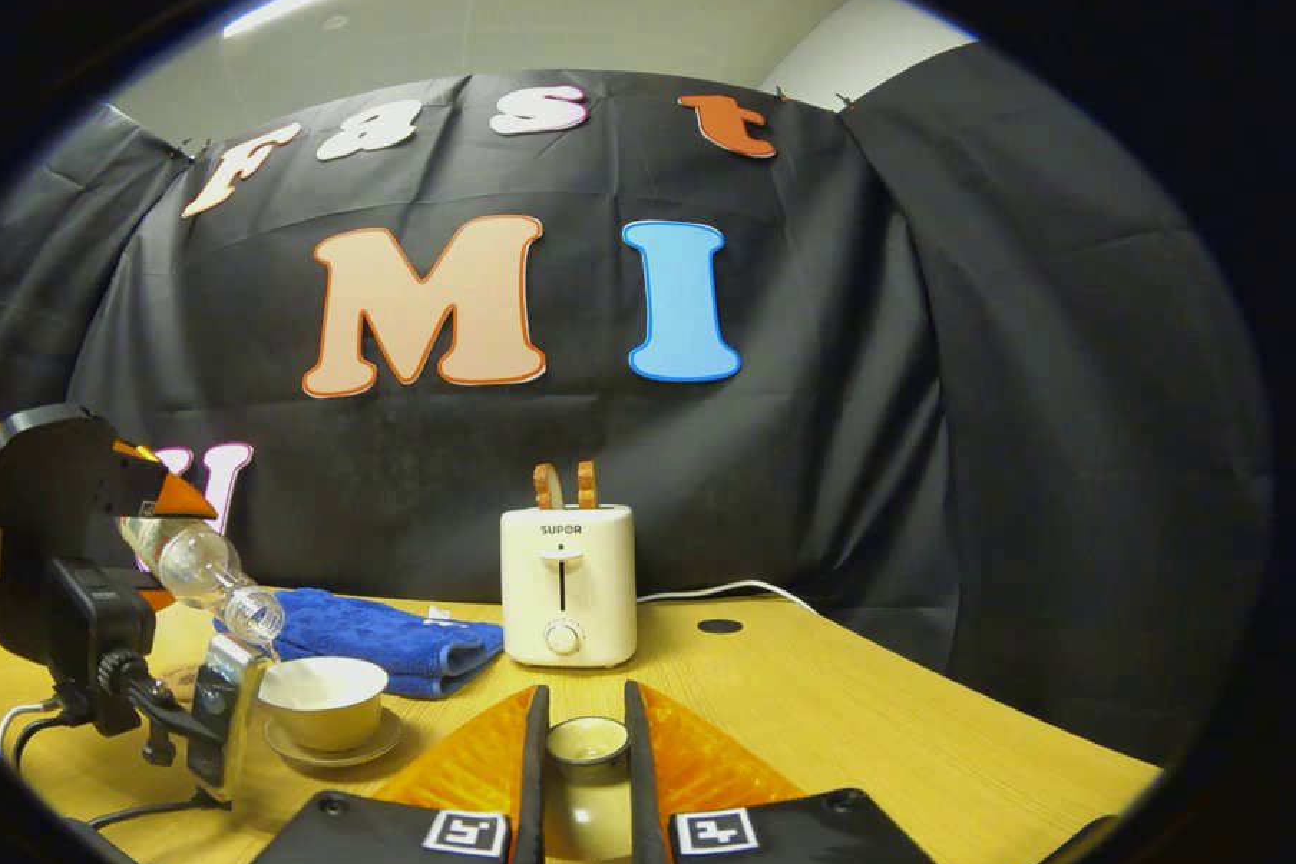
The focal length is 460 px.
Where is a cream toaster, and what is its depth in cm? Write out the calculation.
Position in the image: (568, 585)
Edge pixels: (501, 576), (634, 576)
Size in pixels = 634 − 501 = 133 px
Real size ≈ 12.7 cm
Depth = focal length × real size ÷ size in pixels = 460 × 12.7 ÷ 133 = 43.9 cm
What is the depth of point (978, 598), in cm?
44.5
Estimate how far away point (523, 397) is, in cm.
65.3
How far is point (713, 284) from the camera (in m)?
0.637
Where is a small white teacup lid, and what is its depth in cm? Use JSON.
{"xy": [587, 740], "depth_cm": 11.8}
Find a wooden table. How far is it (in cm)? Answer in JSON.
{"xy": [850, 724], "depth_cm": 24.8}
